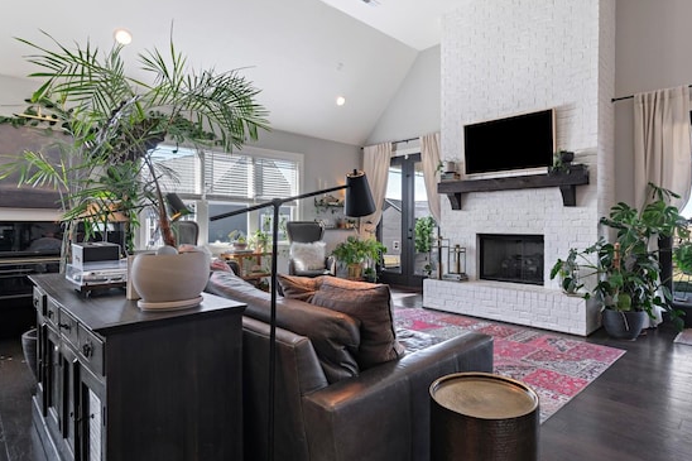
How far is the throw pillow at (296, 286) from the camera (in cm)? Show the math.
Endpoints: (278, 285), (318, 288)
True size ≈ 20.2 cm
Size in pixels = √((318 - 278)² + (288 - 285)²) = 40 px
Focal length ≈ 400 px
Depth = focal length · true size / size in pixels = 400 · 20.2 / 40 = 202.0 cm
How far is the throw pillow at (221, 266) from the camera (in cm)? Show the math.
Endpoints: (210, 266), (232, 268)
True size ≈ 15.3 cm
Size in pixels = √((232 - 210)² + (268 - 266)²) = 22 px
Depth = focal length · true size / size in pixels = 400 · 15.3 / 22 = 278.2 cm
